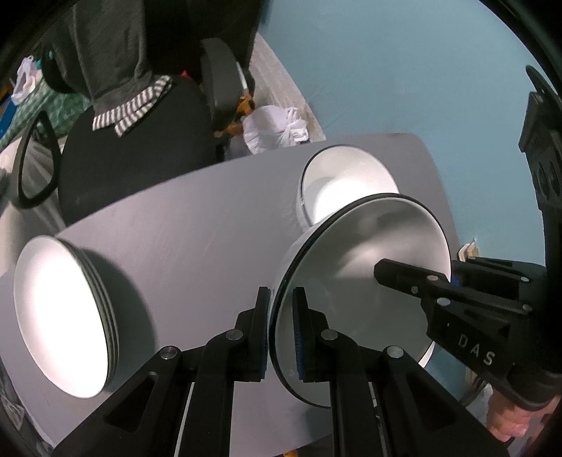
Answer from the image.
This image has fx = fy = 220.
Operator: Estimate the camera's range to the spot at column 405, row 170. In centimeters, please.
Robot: 28.3 cm
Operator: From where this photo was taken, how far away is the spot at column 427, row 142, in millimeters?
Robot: 298 mm
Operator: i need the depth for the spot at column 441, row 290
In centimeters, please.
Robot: 8.4 cm
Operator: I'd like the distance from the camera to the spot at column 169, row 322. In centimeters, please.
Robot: 18.6 cm
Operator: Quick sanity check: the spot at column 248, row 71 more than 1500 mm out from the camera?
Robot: No
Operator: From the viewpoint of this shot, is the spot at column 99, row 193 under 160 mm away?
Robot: No
